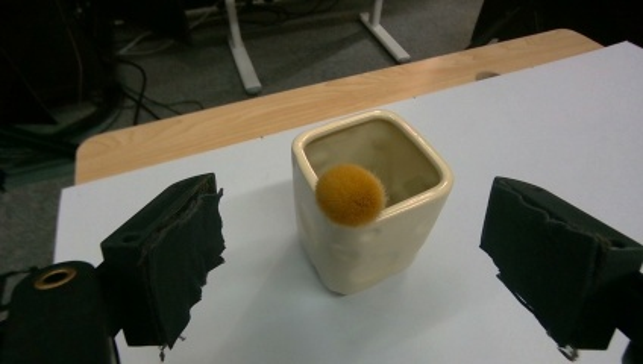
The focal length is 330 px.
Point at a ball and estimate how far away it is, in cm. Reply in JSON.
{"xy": [349, 196], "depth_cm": 13.1}
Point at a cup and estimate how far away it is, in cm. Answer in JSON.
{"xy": [364, 251], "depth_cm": 18.8}
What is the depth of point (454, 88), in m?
0.424
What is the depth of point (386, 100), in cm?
43.7
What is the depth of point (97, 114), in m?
1.249
